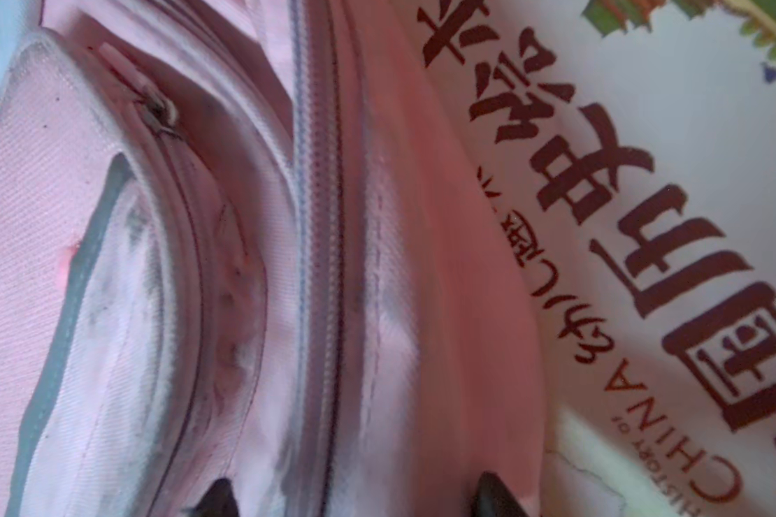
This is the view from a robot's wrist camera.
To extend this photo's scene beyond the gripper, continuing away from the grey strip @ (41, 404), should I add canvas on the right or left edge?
right
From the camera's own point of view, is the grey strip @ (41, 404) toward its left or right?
left
